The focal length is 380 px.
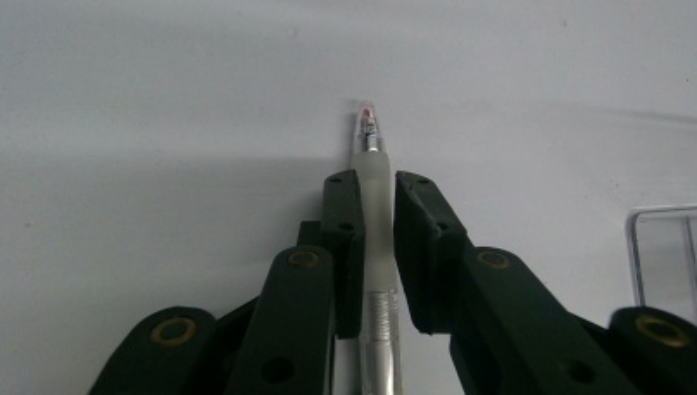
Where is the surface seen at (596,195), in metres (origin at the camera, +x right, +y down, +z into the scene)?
(0.105, -0.001, 0.157)

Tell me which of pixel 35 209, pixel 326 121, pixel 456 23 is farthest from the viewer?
pixel 456 23

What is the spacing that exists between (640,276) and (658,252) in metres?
0.02

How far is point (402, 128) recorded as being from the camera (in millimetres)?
123

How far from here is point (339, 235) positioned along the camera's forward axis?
77 millimetres

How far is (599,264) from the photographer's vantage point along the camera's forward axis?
6.04 inches

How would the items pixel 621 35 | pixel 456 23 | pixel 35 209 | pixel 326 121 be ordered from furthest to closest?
pixel 621 35 > pixel 456 23 > pixel 326 121 > pixel 35 209

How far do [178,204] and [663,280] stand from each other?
205 mm

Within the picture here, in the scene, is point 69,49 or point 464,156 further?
point 464,156

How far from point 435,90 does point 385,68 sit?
0.066 feet

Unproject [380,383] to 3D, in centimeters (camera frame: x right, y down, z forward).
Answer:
(0.8, 4.5, 9.0)

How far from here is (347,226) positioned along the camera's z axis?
80mm

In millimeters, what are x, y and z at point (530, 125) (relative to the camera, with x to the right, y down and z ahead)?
(71, -28, 146)

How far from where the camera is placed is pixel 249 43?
10.6cm

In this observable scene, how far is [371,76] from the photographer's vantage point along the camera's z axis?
12.1 centimetres

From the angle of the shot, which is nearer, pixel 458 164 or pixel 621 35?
pixel 458 164

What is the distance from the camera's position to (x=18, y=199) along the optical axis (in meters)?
0.08

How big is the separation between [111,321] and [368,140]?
0.253ft

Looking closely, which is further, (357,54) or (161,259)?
(357,54)

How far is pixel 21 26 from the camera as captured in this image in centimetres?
8.6

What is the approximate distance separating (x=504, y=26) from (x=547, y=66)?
26mm

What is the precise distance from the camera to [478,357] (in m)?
0.07
